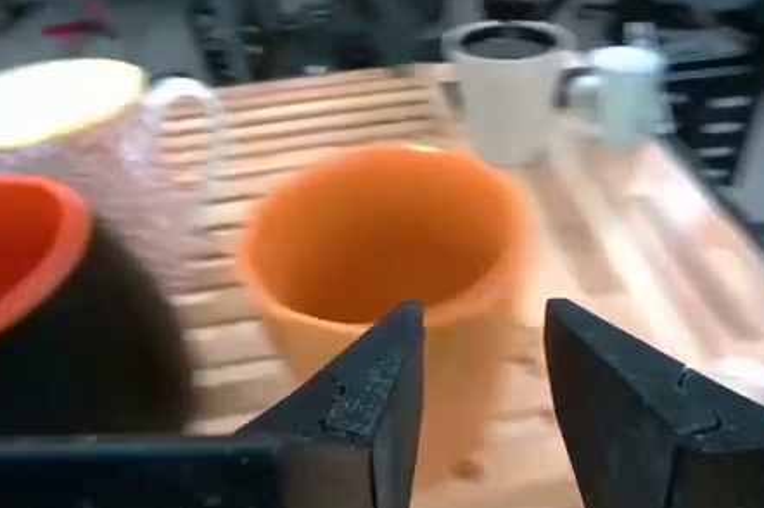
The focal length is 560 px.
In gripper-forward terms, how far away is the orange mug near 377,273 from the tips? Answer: 93 mm
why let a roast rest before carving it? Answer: Resting lets the juices redistribute, so less runs out when you cut the meat.
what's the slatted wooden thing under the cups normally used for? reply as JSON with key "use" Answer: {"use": "holding cups or dishes, often while they drain or dry"}
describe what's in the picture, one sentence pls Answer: A slightly blurry close-up of several cups and mugs on a slatted wooden surface, with two dark gripper fingers in the foreground and clutter behind.
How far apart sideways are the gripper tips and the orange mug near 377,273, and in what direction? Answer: left: 31 mm
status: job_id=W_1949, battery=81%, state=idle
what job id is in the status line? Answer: The job id is W_1949.
